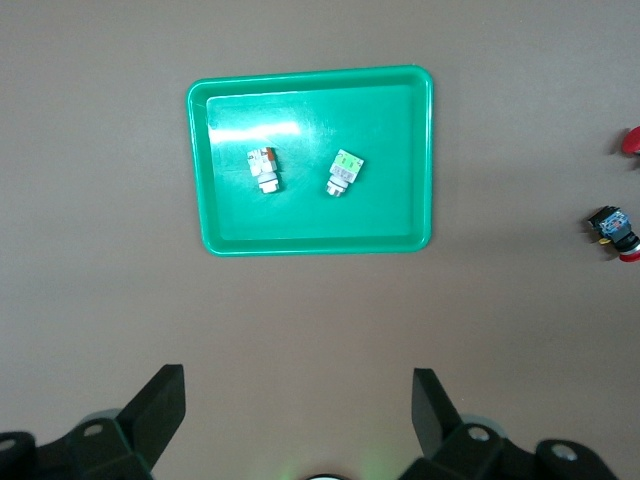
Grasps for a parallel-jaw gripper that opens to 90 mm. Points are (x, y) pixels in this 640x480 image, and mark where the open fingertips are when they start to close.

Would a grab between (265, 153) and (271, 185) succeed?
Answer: No

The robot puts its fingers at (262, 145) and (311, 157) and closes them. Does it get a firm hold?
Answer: No

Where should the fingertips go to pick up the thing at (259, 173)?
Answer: [[250, 175], [284, 164]]

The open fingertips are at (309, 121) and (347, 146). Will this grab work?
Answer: No

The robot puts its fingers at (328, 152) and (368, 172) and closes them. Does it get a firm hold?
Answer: Yes

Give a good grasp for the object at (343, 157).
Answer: [[324, 165], [359, 183]]

